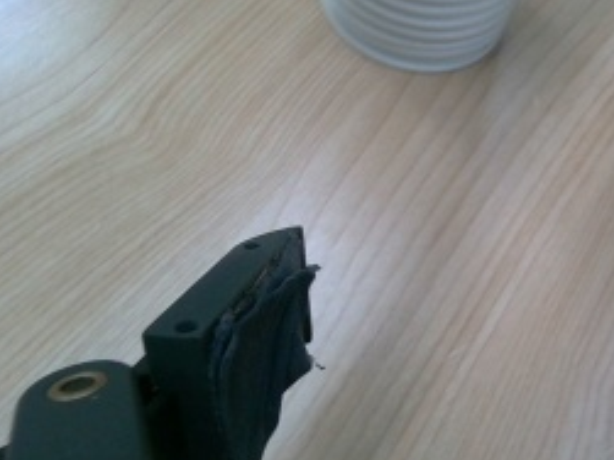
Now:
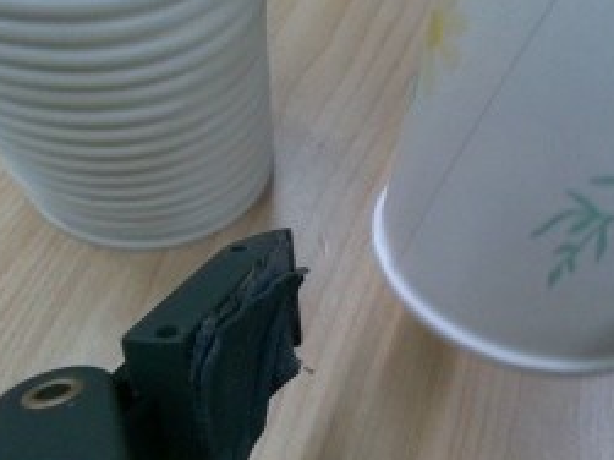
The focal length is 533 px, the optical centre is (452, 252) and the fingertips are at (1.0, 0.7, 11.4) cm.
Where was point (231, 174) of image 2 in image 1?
[477, 20]
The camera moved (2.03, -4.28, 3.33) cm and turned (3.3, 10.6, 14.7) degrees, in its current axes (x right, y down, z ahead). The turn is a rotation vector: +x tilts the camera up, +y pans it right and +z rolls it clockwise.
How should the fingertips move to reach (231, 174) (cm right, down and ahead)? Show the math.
In image 1: (477, 20)
Lens distortion: small
Corrected for the turn = (477, 20) rotated by (-3.3, -10.6, -14.7) degrees = (324, 65)
Parallax in y = 65 − 174 = -109 px
Pixels from centre = 65 − 252 = -187 px
Depth = (focal length × move down − pixels from centre × move ahead) ÷ parallax = (533 × (-4.28) − (-187) × 3.33) ÷ (-109) = (-2281.24 − (-622.71)) ÷ (-109) = -1658.53 ÷ (-109) = 15.2 cm
Right of the camera = (x − centre x) × depth ÷ focal length = (231 − 452) × 15.2 ÷ 533 = -6.3 cm
Down from the camera = (y − centre y) × depth ÷ focal length = (174 − 252) × 15.2 ÷ 533 = -2.2 cm
From the fingertips = (right, down, depth) − fingertips = (-6.3, -2.2, 15.2) − (1.0, 0.7, 11.4) = (-7.3, -2.9, 3.8) cm
Between the fingers? no
